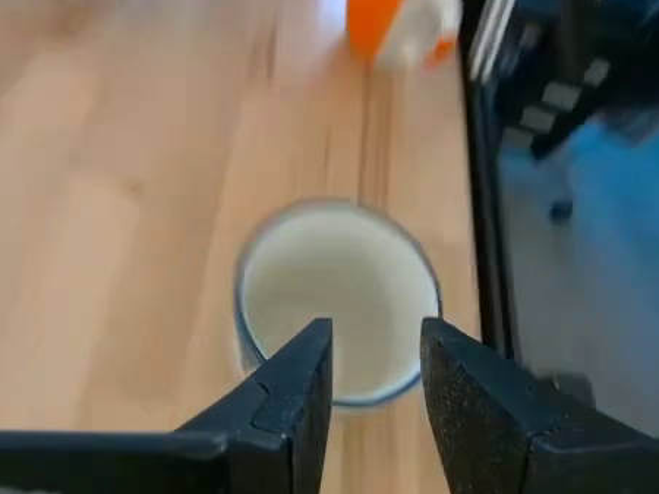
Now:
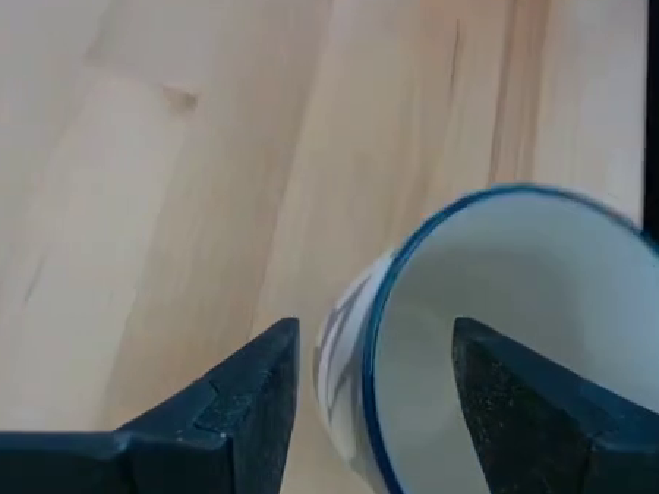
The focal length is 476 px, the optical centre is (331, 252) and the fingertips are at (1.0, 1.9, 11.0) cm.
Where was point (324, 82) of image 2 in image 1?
[235, 168]
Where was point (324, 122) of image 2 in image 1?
[235, 195]
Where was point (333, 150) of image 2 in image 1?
[242, 213]
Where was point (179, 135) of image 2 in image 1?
[134, 214]
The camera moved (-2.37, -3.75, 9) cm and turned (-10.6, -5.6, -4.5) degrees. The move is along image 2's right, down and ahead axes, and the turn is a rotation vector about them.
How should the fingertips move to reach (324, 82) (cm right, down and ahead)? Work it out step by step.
Match in image 1: (235, 168)
Lens distortion: small
Corrected for the turn = (235, 168) rotated by (10.6, 5.6, 4.5) degrees = (290, 69)
Shift in x = 290 - 324 = -34 px
Pixels from centre = 290 - 331 = -41 px
Depth = (focal length * move right - pixels from centre * move ahead) / shift = (476 * (-2.37) - (-41) * 9) / (-34) = (-1128.12 - (-369)) / (-34) = -759.12 / (-34) = 22.3 cm
Right of the camera = (x - centre x) * depth / focal length = (324 - 331) * 22.3 / 476 = -0.3 cm
Down from the camera = (y - centre y) * depth / focal length = (82 - 252) * 22.3 / 476 = -8.0 cm
From the fingertips = (right, down, depth) - fingertips = (-0.3, -8.0, 22.3) - (1.0, 1.9, 11.0) = (-1.3, -9.9, 11.3) cm
Is that point where the fingertips would close? no
